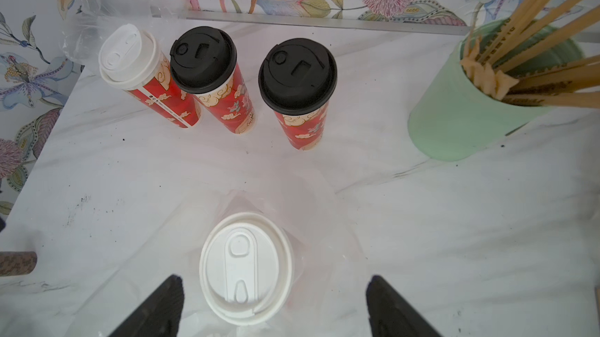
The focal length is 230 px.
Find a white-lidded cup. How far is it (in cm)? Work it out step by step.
Location: (247, 252)
Edge pixels: (199, 268), (293, 268)
Size in the image = 293 - 199 = 94 px
Physical size ≈ 8.3 cm
Depth = focal length × physical size / size in the image = 230 × 8.3 / 94 = 20.3 cm
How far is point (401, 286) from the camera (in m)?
0.327
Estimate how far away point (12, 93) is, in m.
0.525
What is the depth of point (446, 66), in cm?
27.2
